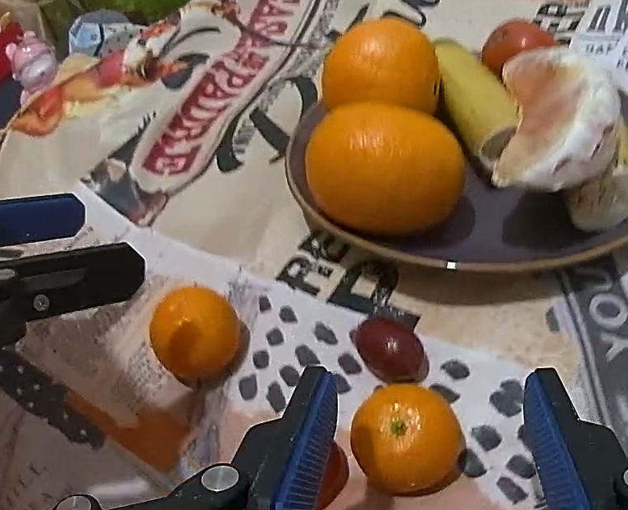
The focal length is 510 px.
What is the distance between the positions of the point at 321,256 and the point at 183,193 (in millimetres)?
109

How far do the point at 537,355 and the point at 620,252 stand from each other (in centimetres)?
6.3

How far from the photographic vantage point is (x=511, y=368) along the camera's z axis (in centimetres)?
16.7

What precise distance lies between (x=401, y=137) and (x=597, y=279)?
0.10m

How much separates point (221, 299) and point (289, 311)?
3.0 cm

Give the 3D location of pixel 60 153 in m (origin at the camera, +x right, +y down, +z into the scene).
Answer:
(-0.201, -0.076, 0.356)

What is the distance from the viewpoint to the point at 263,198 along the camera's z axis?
26.7cm

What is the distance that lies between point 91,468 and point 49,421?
0.131 ft

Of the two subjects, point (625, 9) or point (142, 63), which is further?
point (142, 63)

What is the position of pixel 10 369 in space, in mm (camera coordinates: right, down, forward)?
(-165, 58, 230)

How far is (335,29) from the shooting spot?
404mm

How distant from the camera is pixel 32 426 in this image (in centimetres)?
20.5

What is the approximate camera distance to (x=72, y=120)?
363 mm

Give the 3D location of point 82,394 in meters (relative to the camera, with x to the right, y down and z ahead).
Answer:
(-0.111, 0.063, 0.214)

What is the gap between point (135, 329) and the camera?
0.764 ft

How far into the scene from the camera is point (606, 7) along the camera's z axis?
0.31 meters

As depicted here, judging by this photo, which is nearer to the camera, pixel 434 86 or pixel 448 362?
pixel 448 362

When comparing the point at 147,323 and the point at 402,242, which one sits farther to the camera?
the point at 147,323

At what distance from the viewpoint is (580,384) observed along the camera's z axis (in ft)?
0.51

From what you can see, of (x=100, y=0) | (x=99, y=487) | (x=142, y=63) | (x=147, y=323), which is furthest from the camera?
(x=100, y=0)

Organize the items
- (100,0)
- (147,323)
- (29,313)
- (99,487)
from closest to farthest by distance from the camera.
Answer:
(29,313) < (99,487) < (147,323) < (100,0)

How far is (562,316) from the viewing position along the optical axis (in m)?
0.17

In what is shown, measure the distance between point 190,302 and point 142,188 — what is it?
0.14 m
